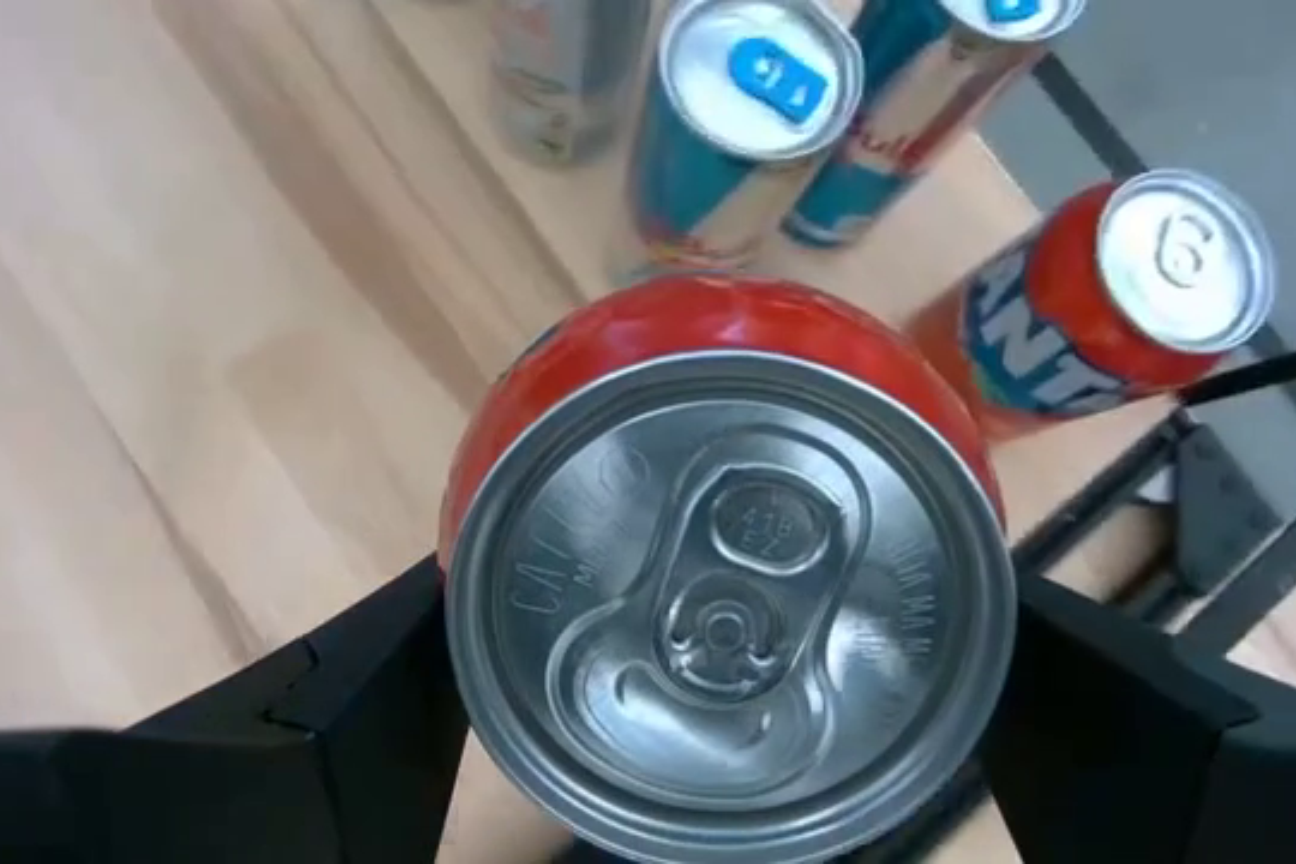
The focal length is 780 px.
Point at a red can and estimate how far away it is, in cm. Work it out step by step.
Location: (1107, 310)
Endpoints: (1044, 224), (1170, 390)
Apparent span = sqrt((1170 - 1044)^2 + (390 - 224)^2) = 208 px
Real span ≈ 6.2 cm
Distance from the camera = focal length * real span / apparent span = 780 * 6.2 / 208 = 23.2 cm
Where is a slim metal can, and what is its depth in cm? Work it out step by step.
Location: (754, 87)
Endpoints: (639, 134), (841, 134)
Apparent span = 841 - 639 = 202 px
Real span ≈ 5.5 cm
Distance from the camera = focal length * real span / apparent span = 780 * 5.5 / 202 = 21.2 cm
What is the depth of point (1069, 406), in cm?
25.4
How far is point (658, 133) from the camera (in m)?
0.208
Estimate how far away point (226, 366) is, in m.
0.339
